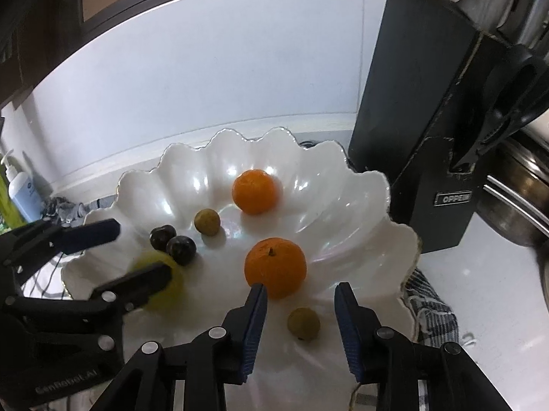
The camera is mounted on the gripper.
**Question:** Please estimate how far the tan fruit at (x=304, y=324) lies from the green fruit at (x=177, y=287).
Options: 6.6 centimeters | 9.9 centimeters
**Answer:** 9.9 centimeters

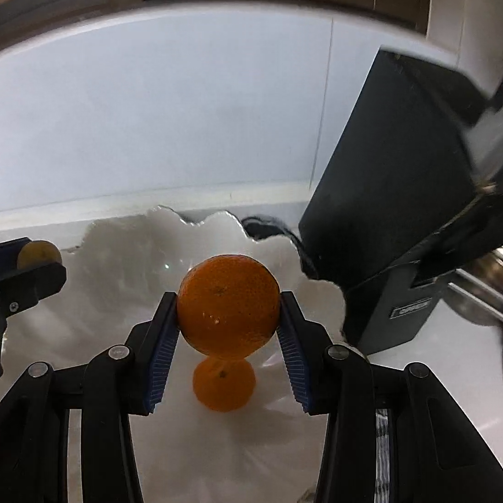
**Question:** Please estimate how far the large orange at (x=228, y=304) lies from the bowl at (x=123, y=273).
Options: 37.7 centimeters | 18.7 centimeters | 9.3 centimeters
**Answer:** 18.7 centimeters

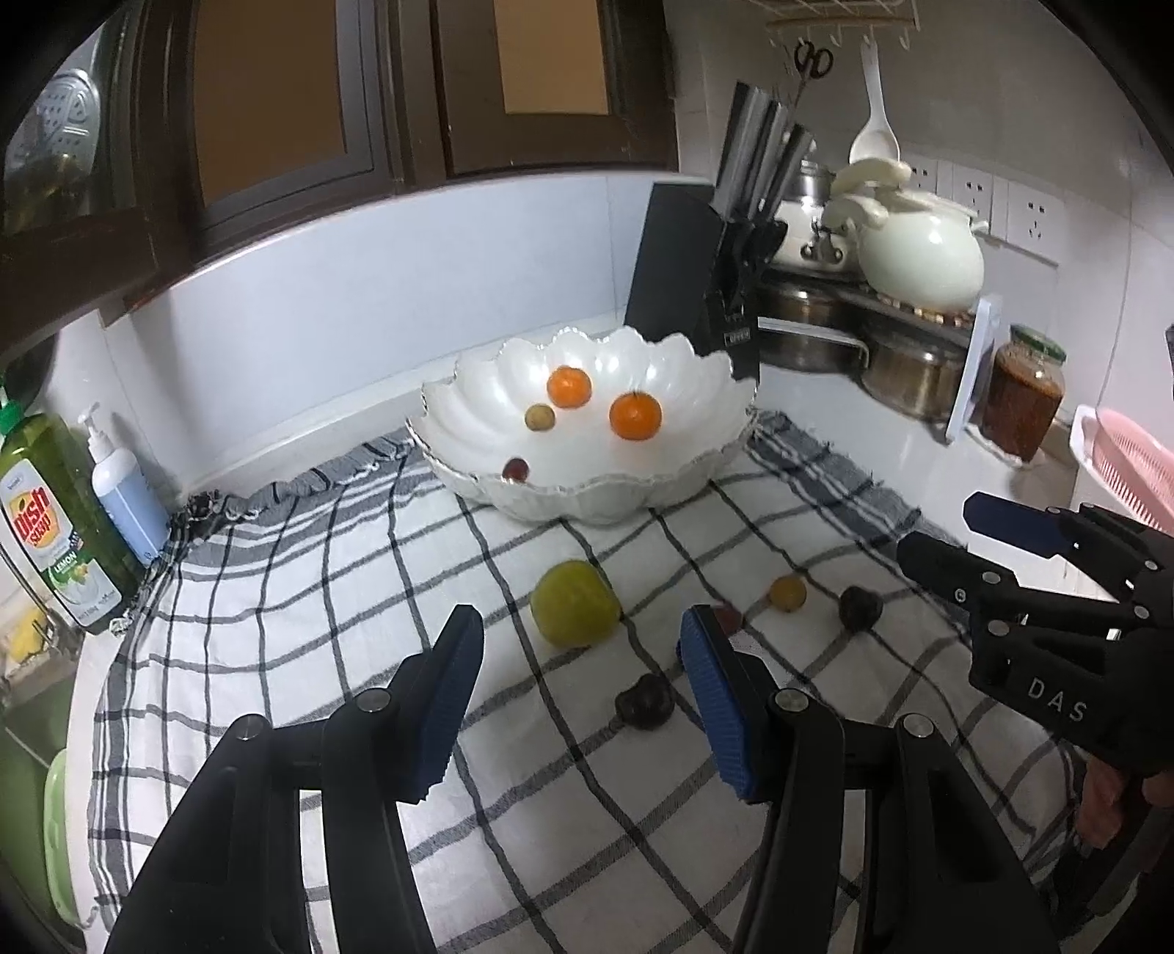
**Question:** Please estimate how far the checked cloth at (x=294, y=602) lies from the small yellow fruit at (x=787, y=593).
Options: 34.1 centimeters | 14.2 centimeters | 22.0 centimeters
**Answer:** 34.1 centimeters

